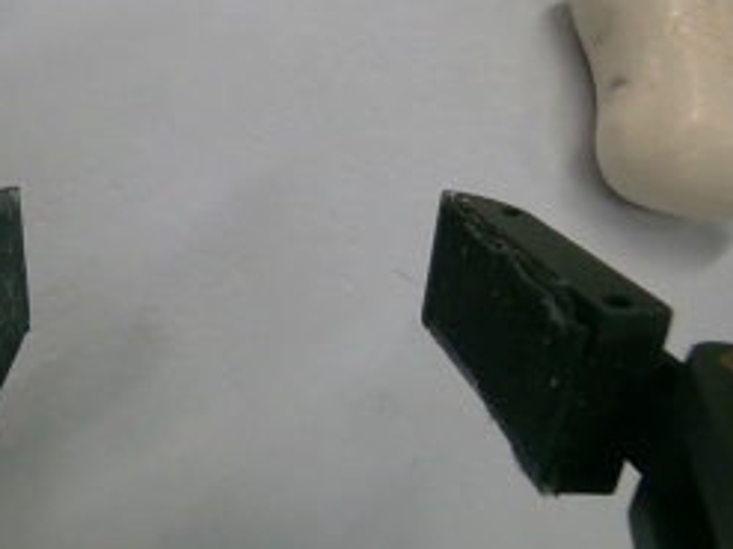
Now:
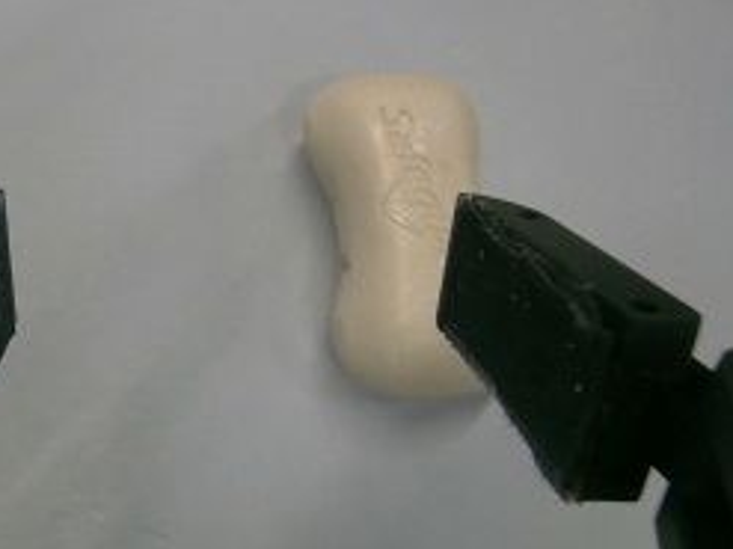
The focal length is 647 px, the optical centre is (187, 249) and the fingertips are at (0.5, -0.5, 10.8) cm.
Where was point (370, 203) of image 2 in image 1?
[660, 25]
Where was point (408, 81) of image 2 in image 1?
out of view
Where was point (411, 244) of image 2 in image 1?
[701, 62]
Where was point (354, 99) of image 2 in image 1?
out of view
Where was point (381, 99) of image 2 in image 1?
out of view
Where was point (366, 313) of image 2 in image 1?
[652, 111]
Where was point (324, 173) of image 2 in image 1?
[592, 15]
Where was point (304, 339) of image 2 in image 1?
[551, 156]
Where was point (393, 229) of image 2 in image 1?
[684, 47]
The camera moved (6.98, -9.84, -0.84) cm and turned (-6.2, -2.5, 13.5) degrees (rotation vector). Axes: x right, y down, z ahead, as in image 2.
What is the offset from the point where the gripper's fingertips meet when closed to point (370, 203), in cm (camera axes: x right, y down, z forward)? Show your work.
In image 1: (660, 25)
Lens distortion: small
Without the rotation = (660, 25) rotated by (6.2, 2.5, -13.5) degrees = (652, -185)
Parallax in y = -185 − 203 = -388 px
Pixels from centre = -185 − 249 = -434 px
Depth = (focal length × move down − pixels from centre × move ahead) / parallax = (647 × (-9.84) − (-434) × (-0.84)) / (-388) = (-6366.48 − 364.56) / (-388) = -6731.04 / (-388) = 17.3 cm
Right of the camera = (x − centre x) × depth / focal length = (370 − 187) × 17.3 / 647 = 4.9 cm
Down from the camera = (y − centre y) × depth / focal length = (203 − 249) × 17.3 / 647 = -1.2 cm
Offset = (right, down, depth) − fingertips = (4.9, -1.2, 17.3) − (0.5, -0.5, 10.8) = (4.4, -0.7, 6.5) cm
Between the fingers? no
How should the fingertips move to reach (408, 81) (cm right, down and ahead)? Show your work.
In image 1: out of view, so can't triangulate
Depth by eye ≈ 18.3 cm
Right of the camera = (x − centre x) × depth / focal length = (408 − 187) × 18.3 / 647 = 6.3 cm
Down from the camera = (y − centre y) × depth / focal length = (81 − 249) × 18.3 / 647 = -4.8 cm
Offset = (right, down, depth) − fingertips = (6.3, -4.8, 18.3) − (0.5, -0.5, 10.8) = (5.8, -4.3, 7.5) cm
Between the fingers? no
